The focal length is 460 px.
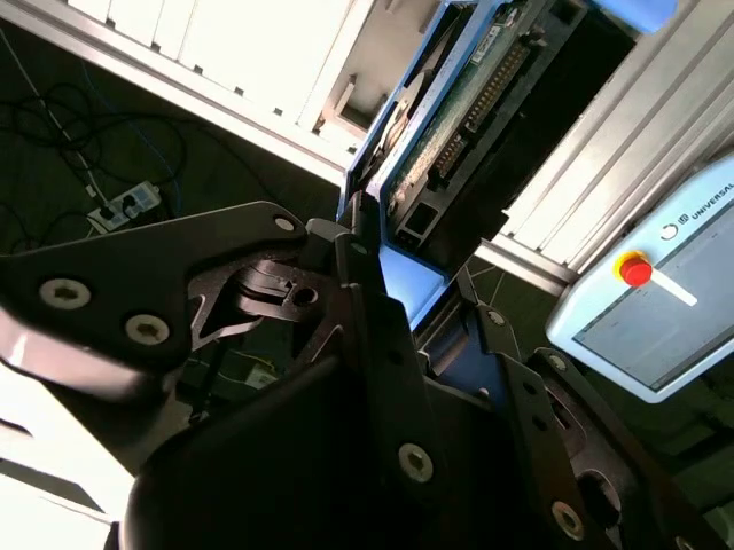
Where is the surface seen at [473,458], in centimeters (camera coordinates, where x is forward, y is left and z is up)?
(8.1, -1.9, -3.3)

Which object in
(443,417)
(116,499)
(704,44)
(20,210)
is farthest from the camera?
(20,210)

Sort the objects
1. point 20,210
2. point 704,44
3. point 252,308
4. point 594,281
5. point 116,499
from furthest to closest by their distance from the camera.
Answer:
point 20,210
point 594,281
point 704,44
point 252,308
point 116,499

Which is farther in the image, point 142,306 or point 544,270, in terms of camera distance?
point 544,270

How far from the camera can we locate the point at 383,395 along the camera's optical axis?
75mm

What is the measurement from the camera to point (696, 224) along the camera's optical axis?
1.515 ft

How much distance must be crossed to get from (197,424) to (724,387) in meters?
2.25

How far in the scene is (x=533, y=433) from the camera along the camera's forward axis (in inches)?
3.33

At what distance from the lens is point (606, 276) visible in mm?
494

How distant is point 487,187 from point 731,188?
1.512ft

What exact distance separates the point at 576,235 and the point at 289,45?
14.16 inches

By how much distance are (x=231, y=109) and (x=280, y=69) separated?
0.06 meters

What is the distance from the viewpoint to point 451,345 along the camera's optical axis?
0.415ft

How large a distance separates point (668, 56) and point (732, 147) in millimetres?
124

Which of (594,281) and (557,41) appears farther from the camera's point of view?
(594,281)

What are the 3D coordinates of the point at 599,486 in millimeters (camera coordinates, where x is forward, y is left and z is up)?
(98, -51, -47)

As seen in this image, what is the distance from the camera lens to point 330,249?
0.389 ft

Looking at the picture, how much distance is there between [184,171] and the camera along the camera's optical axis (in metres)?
1.32

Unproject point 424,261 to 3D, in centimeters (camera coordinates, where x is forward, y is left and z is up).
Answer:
(13.2, -1.7, 0.3)

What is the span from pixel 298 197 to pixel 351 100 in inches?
37.97

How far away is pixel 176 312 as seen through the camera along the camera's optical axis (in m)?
0.07

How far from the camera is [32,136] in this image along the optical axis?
1.26m
